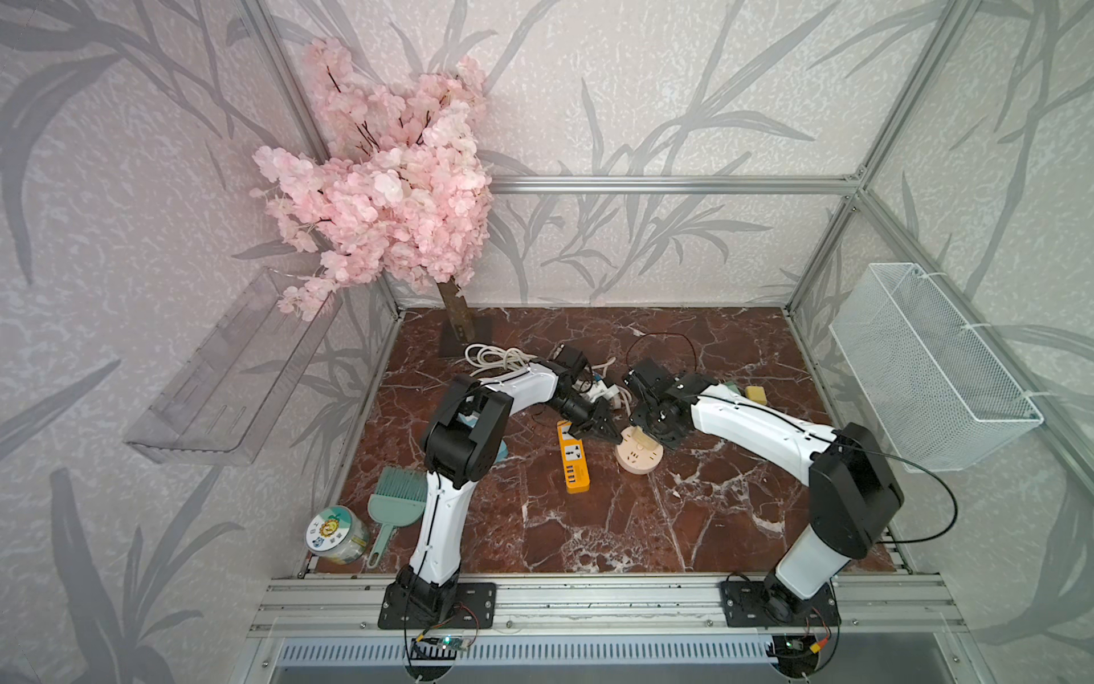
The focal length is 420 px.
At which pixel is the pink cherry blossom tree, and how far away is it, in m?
(400, 192), 0.592 m
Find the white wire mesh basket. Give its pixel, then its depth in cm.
(941, 393), 63.1 cm
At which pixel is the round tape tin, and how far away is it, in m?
(338, 534), 0.753 m
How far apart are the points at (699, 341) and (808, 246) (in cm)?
38.0
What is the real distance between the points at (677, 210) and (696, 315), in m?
0.32
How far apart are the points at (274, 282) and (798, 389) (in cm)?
117.7
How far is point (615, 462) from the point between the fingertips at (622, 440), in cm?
6.6
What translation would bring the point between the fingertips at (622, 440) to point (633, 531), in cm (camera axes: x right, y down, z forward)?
1.7, 16.8, -5.4
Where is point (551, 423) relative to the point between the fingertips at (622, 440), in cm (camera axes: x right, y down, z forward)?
-15.6, -1.7, 9.8
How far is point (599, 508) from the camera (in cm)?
86.6
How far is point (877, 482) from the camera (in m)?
0.47
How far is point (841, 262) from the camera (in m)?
1.06
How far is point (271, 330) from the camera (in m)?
0.75
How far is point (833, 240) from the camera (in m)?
1.06
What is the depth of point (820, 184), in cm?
95.7
